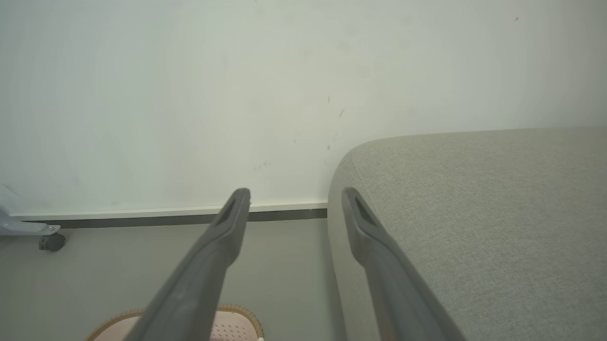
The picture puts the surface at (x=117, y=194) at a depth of sixty-seven centimetres.
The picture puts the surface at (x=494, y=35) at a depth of forty-seven centimetres.
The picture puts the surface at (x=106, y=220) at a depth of seventy-two centimetres.
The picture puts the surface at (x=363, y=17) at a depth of forty-six centimetres.
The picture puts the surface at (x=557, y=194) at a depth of twenty-five centimetres.
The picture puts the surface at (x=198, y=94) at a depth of fifty-three centimetres.
